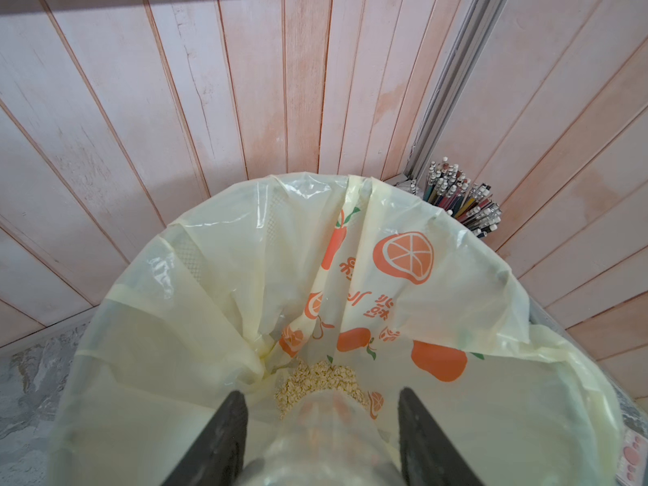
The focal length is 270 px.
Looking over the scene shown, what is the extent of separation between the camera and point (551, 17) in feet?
1.306

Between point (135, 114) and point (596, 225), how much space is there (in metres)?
0.675

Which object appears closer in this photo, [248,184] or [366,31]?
[248,184]

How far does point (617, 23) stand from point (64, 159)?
0.679 meters

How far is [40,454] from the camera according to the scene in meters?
0.318

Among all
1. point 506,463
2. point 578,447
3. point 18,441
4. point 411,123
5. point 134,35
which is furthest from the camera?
point 411,123

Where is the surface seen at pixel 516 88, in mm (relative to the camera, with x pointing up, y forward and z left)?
(243, 462, -325)

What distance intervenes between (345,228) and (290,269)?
0.209 feet

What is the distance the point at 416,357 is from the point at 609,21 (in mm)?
475

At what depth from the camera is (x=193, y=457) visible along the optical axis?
61 mm

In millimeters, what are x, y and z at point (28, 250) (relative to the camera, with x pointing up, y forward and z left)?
(-9, 333, 361)

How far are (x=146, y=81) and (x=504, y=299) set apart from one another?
0.380 meters

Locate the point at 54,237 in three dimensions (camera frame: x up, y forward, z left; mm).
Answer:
(6, 339, 335)

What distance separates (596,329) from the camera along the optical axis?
0.491 m

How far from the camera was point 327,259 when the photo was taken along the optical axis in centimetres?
25.0

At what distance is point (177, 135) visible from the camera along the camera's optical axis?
1.133 feet

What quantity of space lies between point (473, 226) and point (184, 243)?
36.6cm

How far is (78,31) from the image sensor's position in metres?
0.240

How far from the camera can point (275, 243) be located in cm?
22.2

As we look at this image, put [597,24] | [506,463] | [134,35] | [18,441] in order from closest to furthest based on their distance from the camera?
1. [506,463]
2. [134,35]
3. [18,441]
4. [597,24]

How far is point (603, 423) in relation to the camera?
0.132 metres

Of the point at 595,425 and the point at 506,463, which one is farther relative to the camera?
the point at 506,463
